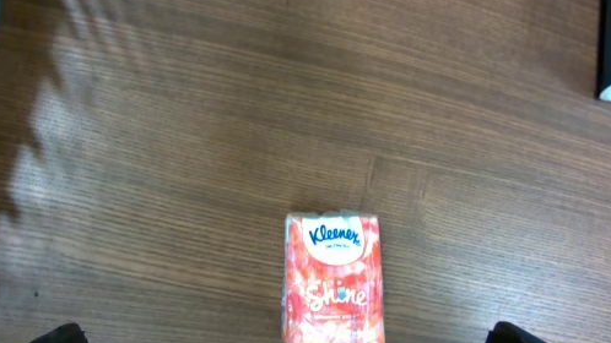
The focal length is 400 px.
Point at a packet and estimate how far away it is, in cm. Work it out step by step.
Pixel: (333, 284)
Endpoints: (285, 286), (382, 282)
Size in pixels = √((382 - 285)² + (286 - 282)²) = 97 px
Actual size ≈ 5.2 cm
Depth = focal length · actual size / size in pixels = 400 · 5.2 / 97 = 21.4 cm
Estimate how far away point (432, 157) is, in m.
0.255
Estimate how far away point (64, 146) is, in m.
0.213
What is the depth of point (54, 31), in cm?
21.3
